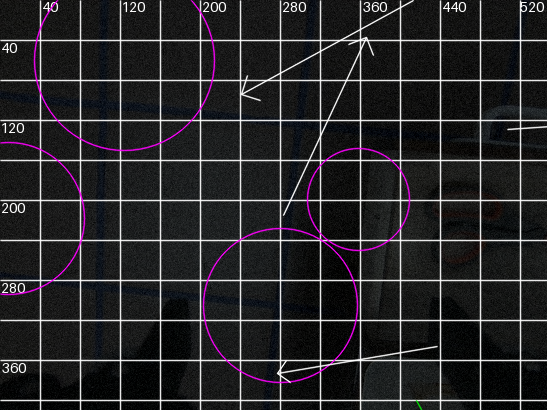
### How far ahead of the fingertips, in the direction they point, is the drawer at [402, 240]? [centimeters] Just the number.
21.9

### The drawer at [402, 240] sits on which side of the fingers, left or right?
right

